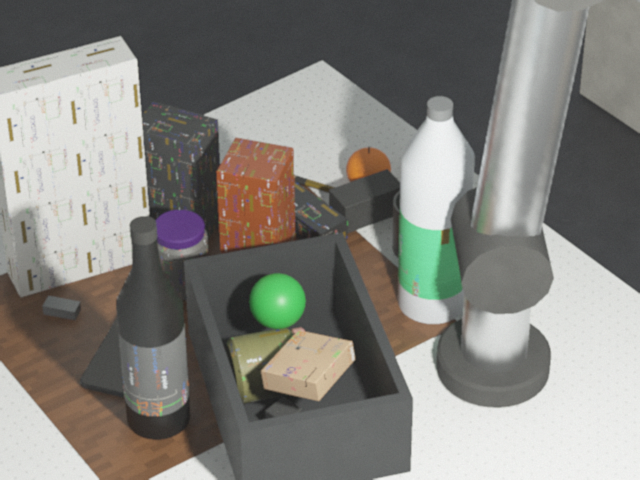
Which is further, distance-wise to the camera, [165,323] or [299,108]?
[299,108]

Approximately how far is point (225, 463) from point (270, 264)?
0.263m

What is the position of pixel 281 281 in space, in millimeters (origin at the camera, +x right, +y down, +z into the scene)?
(-46, 49, 2388)

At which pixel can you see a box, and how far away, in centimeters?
[181,162], 255.9 centimeters

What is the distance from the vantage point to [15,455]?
2361mm

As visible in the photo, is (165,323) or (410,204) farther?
(410,204)

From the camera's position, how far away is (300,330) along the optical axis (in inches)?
94.70

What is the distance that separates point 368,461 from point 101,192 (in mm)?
505

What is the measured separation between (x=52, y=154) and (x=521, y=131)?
24.00 inches

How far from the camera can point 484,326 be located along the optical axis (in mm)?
2370

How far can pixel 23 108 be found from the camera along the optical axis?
2392 mm

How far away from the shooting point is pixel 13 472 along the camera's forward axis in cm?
234.1

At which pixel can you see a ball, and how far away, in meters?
(277, 301), 2.377 meters

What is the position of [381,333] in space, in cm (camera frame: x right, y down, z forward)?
(7.2, 10.9, 234.0)

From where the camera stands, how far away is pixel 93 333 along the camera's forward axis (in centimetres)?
251.8

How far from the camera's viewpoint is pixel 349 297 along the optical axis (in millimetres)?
2443

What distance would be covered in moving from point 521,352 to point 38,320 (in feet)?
2.007

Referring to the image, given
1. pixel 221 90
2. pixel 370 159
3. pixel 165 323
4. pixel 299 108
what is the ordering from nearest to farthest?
pixel 165 323 < pixel 370 159 < pixel 299 108 < pixel 221 90

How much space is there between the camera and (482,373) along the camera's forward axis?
241.1cm
